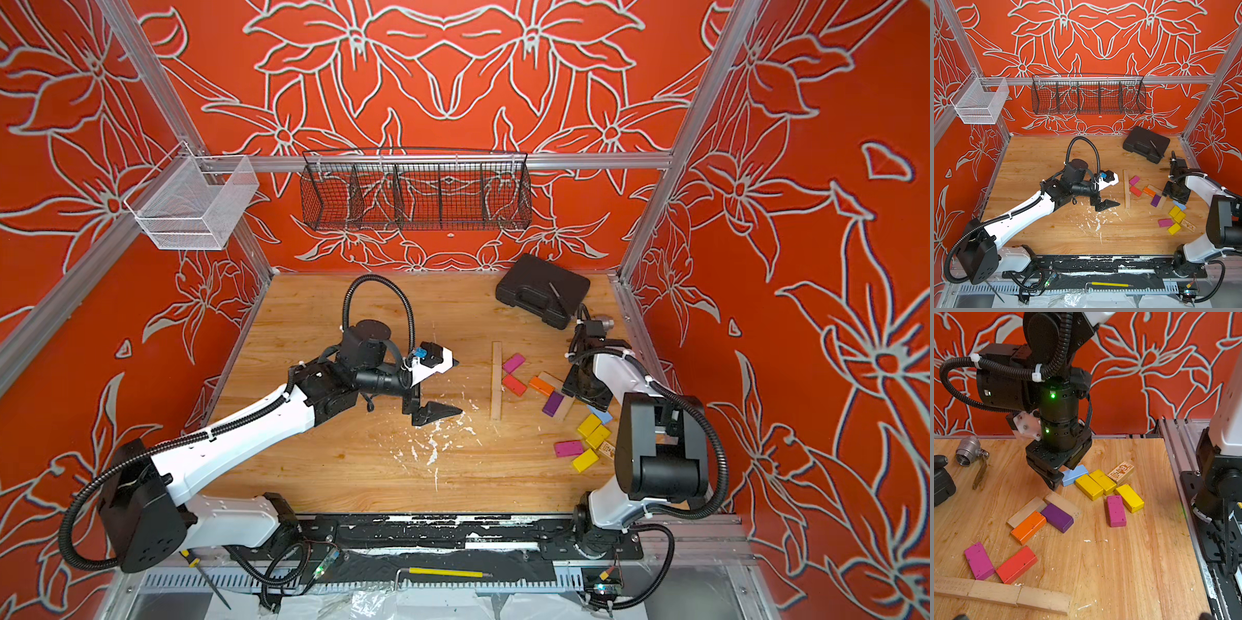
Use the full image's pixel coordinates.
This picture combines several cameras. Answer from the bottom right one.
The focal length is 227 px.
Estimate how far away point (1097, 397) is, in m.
0.616
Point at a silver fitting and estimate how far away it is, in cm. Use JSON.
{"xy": [969, 455], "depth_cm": 53.6}
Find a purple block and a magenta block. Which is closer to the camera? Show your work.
Purple block: pixel (1057, 517), depth ≈ 42.2 cm
Magenta block: pixel (979, 560), depth ≈ 37.3 cm
Compare the depths: 37.3 < 42.2
Closer: magenta block
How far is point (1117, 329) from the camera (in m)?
0.507
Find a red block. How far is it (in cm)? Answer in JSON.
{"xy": [1016, 564], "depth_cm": 36.6}
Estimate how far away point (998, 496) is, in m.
0.485
